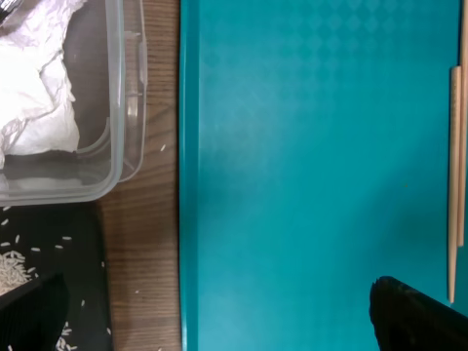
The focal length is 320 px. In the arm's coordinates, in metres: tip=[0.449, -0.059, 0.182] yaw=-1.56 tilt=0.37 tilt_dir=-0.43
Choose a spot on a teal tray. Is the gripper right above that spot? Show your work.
Teal tray: pixel (314, 89)
Where the gripper would land: (185, 190)
Gap right in the picture ≈ 0.114 m
Gap up in the picture ≈ 0.090 m
Picture right, in the arm's axes = (cos(yaw), sin(yaw)) = (cos(-1.56), sin(-1.56)) = (0.011, -1.000)
Picture up, in the arm's axes = (-sin(yaw), cos(yaw)) = (1.000, 0.011)
Move = gap right × picture right + gap up × picture up = 0.114 × (0.011, -1.000) + 0.090 × (1.000, 0.011) = (0.091, -0.113) m
New position = tip + move = (0.449, -0.059) + (0.091, -0.113) = (0.540, -0.172) m
Distance to move = √(0.091² + (-0.113)²) = 0.145 m
Lined up (within 0.02 m)? 0.145 ≥ 0.02, so no
